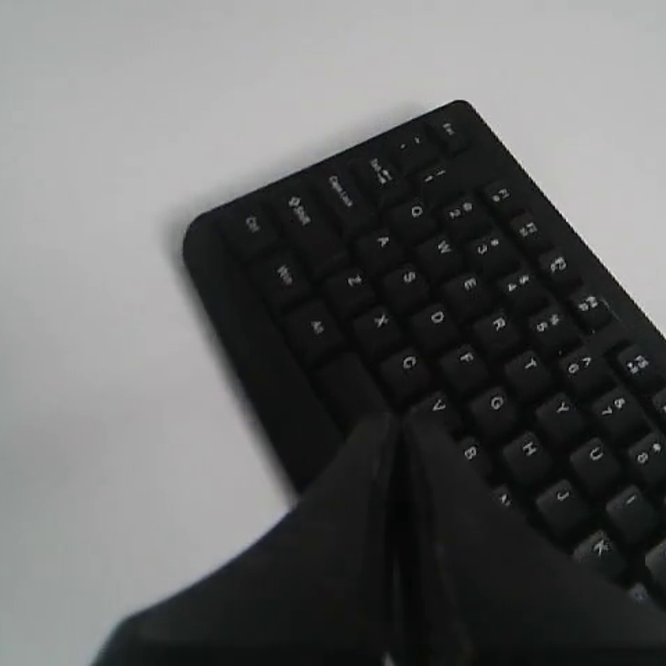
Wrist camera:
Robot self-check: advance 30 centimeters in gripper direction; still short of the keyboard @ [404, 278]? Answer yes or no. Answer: no
